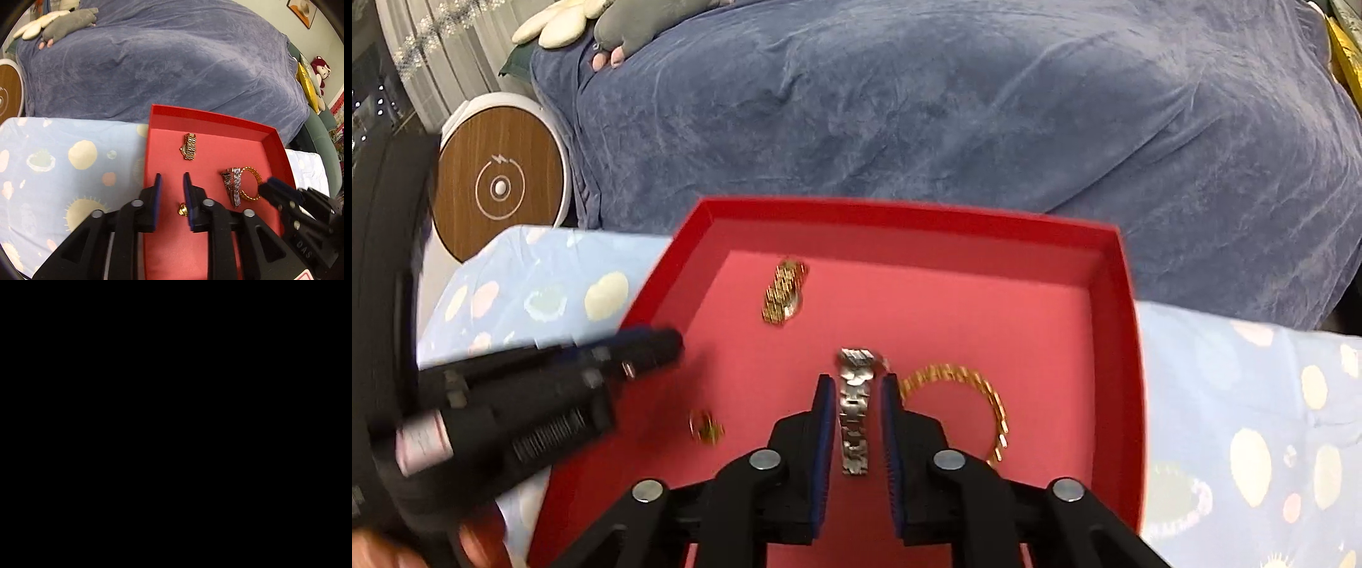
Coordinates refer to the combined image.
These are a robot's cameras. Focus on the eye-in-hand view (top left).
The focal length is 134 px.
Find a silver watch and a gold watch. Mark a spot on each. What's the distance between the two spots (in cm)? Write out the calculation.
Silver watch: pixel (233, 186), depth ≈ 16.4 cm
Gold watch: pixel (190, 147), depth ≈ 18.4 cm
Offset in the image plane ≈ 8.0 cm
Depth offset = 18.4 − 16.4 = 2.0 cm
Total distance = √(offset in the image plane² + depth offset²) = √(8.0² + 2.0²) = 8.2 cm
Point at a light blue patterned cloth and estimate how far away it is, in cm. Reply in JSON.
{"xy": [64, 164], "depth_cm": 14.0}
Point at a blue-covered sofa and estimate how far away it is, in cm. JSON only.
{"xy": [172, 63], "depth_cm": 49.9}
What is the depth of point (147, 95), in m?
0.595
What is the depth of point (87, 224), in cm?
5.3
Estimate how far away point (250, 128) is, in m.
0.205
